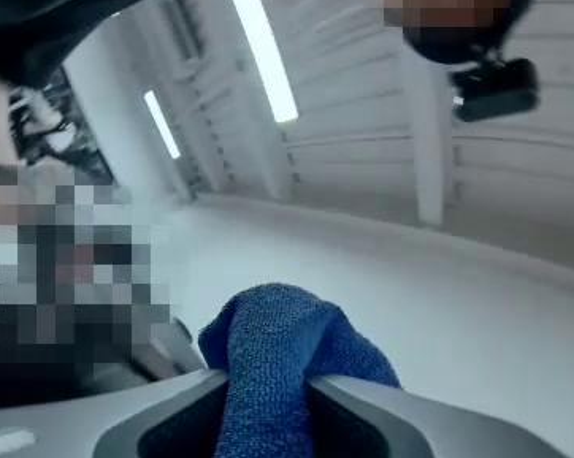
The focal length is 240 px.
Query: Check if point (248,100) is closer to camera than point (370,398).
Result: No.
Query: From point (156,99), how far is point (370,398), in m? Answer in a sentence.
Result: As the crow flies, point (156,99) to point (370,398) is 4.28 meters.
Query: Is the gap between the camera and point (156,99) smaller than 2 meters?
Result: No.
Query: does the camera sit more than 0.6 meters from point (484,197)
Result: Yes.
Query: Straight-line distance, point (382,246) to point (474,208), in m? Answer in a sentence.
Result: The Euclidean distance from point (382,246) to point (474,208) measures 0.70 meters.
